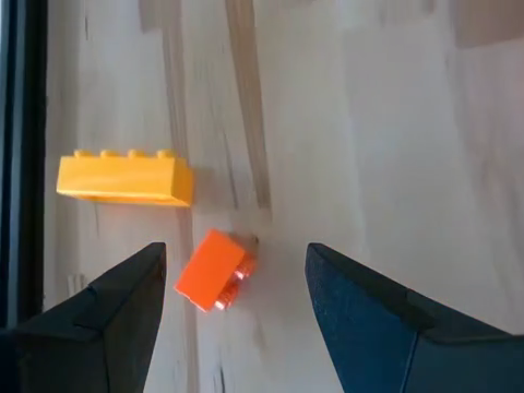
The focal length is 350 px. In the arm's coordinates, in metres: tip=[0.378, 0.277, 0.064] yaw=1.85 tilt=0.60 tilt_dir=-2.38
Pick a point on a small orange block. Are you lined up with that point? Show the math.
Small orange block: pixel (213, 271)
Going straight down, the gripper lands at: (275, 262)
Error right in the picture ≈ -0.022 m
Error up in the picture ≈ -0.004 m
Picture right, in the arm's axes = (cos(yaw), sin(yaw)) = (cos(1.85), sin(1.85)) = (-0.276, 0.961)
Picture up, in the arm's axes = (-sin(yaw), cos(yaw)) = (-0.961, -0.276)
Move = error right × picture right + error up × picture up = -0.022 × (-0.276, 0.961) + (-0.004) × (-0.961, -0.276) = (0.010, -0.020) m
Goal = tip + move = (0.378, 0.277) + (0.010, -0.020) = (0.388, 0.257) m
Distance to move = √(0.010² + (-0.020)²) = 0.022 m
Lined up (within 0.02 m)? 0.022 ≥ 0.02, so no
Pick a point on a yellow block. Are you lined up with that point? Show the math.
Yellow block: pixel (123, 179)
Going straight down, the gripper lands at: (275, 262)
Error right in the picture ≈ -0.067 m
Error up in the picture ≈ 0.040 m
Picture right, in the arm's axes = (cos(yaw), sin(yaw)) = (cos(1.85), sin(1.85)) = (-0.276, 0.961)
Picture up, in the arm's axes = (-sin(yaw), cos(yaw)) = (-0.961, -0.276)
Move = error right × picture right + error up × picture up = -0.067 × (-0.276, 0.961) + 0.040 × (-0.961, -0.276) = (-0.020, -0.075) m
Goal = tip + move = (0.378, 0.277) + (-0.020, -0.075) = (0.358, 0.202) m
Distance to move = √((-0.020)² + (-0.075)²) = 0.078 m
Lined up (within 0.02 m)? 0.078 ≥ 0.02, so no
